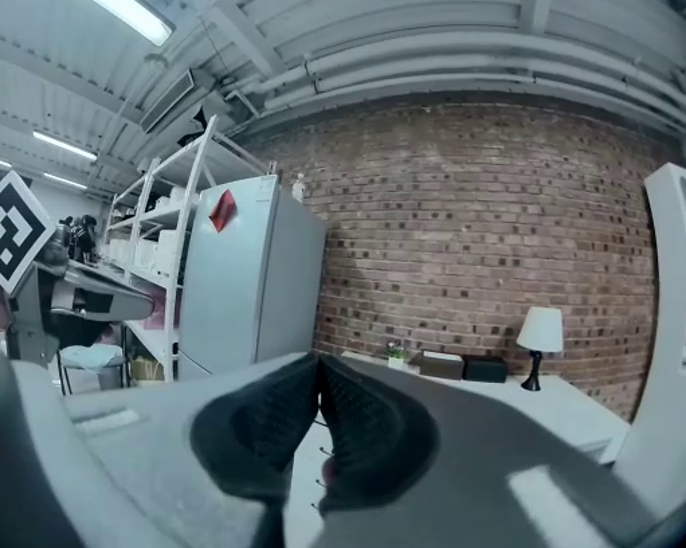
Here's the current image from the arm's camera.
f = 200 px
The point at 394,139: less than 500 mm from camera? Answer in JSON.
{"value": false}

Depth reading at the point at 333,81 in millimetres? A rough figure will do. Answer in JSON.
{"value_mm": 1069}

Depth to the point at 450,285, please. [millimetres] A rough figure will do. Answer in JSON.
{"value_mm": 1030}

For the point at 333,341 and the point at 207,122, whose distance to the camera is larger? Answer in JSON.
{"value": "point at 207,122"}

